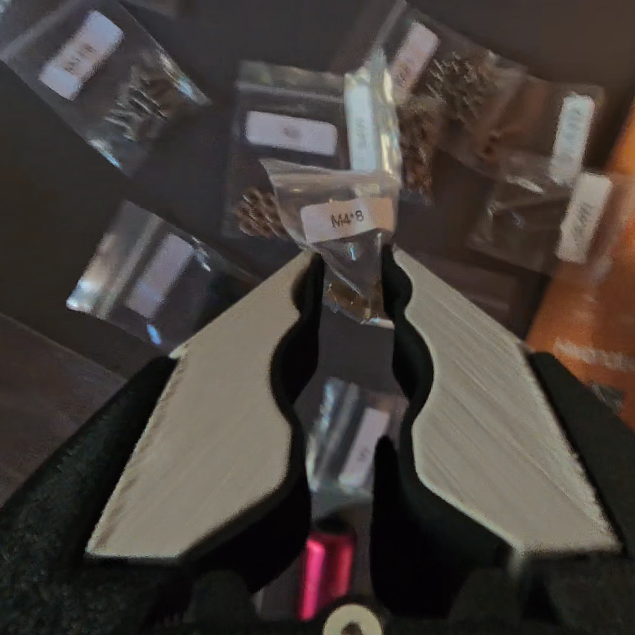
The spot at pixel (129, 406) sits 8.7 cm from the camera.
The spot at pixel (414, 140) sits 18.5 cm from the camera.
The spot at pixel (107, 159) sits 17.9 cm from the camera.
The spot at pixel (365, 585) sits 20.1 cm from the camera.
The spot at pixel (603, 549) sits 6.1 cm from the camera.
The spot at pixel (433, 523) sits 6.9 cm from the camera.
